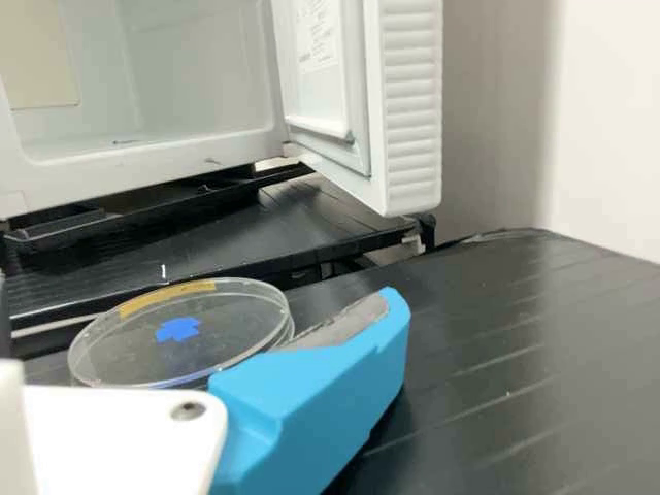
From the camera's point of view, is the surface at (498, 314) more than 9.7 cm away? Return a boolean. True
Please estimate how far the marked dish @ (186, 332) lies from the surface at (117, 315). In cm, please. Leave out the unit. 4.2
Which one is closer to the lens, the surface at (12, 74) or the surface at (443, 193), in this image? surface at (443, 193)
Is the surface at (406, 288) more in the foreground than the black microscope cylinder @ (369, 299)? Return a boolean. Not found
